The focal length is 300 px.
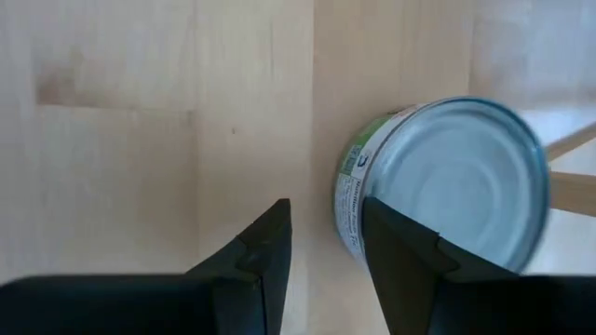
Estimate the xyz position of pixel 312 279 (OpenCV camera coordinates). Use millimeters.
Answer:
(7, 53, 143)

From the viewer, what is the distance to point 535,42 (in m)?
0.176

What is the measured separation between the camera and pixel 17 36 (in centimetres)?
9.4

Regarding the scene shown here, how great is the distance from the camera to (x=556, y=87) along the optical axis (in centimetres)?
18.8

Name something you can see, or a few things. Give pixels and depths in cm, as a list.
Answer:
- loose silver-topped tin [447, 186]: 12.6 cm

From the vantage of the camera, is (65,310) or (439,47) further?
(439,47)

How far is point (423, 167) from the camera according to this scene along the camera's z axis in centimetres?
12.2

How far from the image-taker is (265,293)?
6.3 centimetres

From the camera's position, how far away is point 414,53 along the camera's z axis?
147 mm

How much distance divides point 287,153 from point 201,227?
4.6cm

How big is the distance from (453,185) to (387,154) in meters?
0.034

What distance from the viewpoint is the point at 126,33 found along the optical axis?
104 mm

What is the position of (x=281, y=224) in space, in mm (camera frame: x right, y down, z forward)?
(-5, 16, 84)

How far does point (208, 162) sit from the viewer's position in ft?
0.390

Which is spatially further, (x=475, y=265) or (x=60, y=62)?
(x=60, y=62)

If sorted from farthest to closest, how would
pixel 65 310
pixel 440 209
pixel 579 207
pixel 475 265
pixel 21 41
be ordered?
1. pixel 579 207
2. pixel 440 209
3. pixel 21 41
4. pixel 475 265
5. pixel 65 310

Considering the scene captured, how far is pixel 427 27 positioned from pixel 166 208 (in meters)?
0.146
